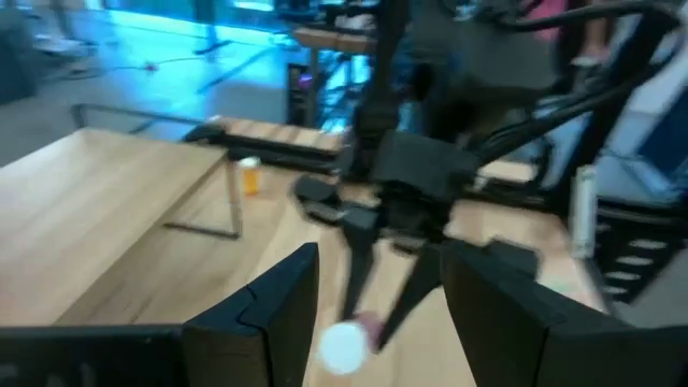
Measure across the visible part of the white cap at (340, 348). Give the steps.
Actual size ≈ 2.7 cm
Edge pixels: (318, 348), (368, 348)
Size in pixels = 368 - 318 = 50 px
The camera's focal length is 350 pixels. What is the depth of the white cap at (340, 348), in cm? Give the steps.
Depth = focal length · actual size / size in pixels = 350 · 2.7 / 50 = 18.9 cm
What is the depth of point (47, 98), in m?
2.73
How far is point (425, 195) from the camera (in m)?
0.21
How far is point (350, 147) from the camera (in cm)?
71.9
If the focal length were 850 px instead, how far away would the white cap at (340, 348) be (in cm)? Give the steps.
Depth = focal length · actual size / size in pixels = 850 · 2.7 / 50 = 45.9 cm
